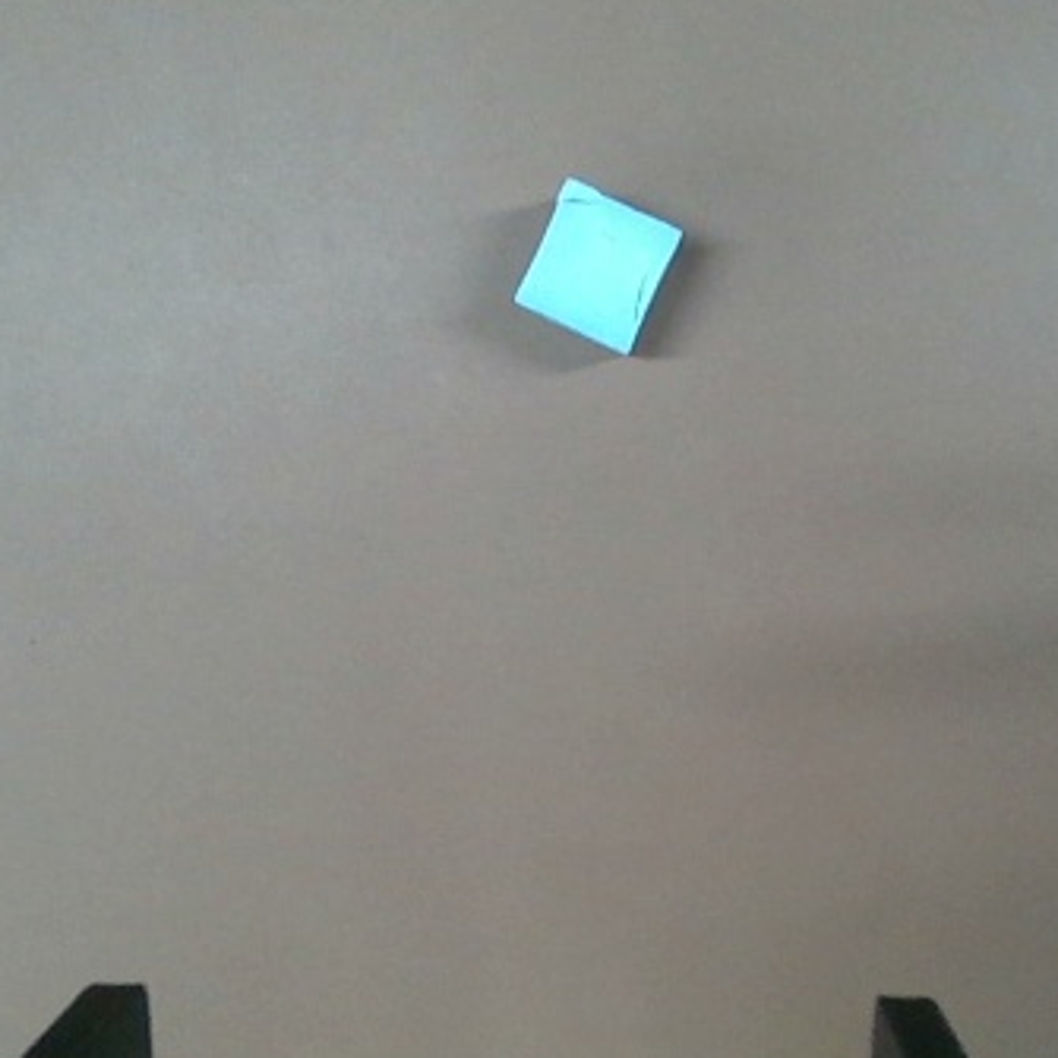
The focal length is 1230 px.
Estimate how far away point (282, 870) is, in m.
0.690
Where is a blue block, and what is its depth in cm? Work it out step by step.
Location: (604, 251)
Opposite edges: (572, 325), (624, 207)
Span in pixels = sqrt((624 - 572)^2 + (325 - 207)^2) = 129 px
Physical span ≈ 5.9 cm
Distance = focal length * physical span / span in pixels = 1230 * 5.9 / 129 = 56.3 cm
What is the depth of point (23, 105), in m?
0.613
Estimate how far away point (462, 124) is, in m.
0.613
